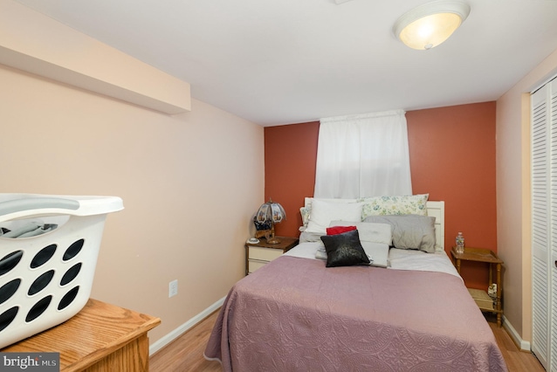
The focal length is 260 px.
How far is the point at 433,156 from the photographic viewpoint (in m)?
2.90

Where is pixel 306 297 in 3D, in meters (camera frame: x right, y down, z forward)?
(0.17, 0.68, 1.57)

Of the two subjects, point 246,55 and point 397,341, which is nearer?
point 397,341

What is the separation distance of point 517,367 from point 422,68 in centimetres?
233

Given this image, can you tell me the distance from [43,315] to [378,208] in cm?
287

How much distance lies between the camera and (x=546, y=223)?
186cm

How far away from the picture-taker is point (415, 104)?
9.05 feet

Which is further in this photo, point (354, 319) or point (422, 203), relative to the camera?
point (422, 203)

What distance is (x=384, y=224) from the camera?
2.55m

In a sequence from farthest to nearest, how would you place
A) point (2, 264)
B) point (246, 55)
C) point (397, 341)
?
point (246, 55) > point (397, 341) > point (2, 264)

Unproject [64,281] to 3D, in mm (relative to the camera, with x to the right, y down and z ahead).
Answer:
(-537, 239, 642)

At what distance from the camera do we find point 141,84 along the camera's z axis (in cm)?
179

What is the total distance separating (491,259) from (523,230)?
0.46 metres

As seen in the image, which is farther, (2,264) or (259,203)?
(259,203)

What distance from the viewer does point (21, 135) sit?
1397 millimetres

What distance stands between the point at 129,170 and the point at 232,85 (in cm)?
108

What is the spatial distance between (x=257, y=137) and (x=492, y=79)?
2.57 m

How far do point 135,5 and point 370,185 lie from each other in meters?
2.74

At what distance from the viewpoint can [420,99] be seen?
103 inches

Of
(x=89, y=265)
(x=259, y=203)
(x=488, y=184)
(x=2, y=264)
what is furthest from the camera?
(x=259, y=203)

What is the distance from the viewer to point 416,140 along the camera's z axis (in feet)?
9.74

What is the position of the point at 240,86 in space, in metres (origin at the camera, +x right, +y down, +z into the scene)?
(-0.33, -0.87, 2.22)

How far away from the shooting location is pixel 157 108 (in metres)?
2.11
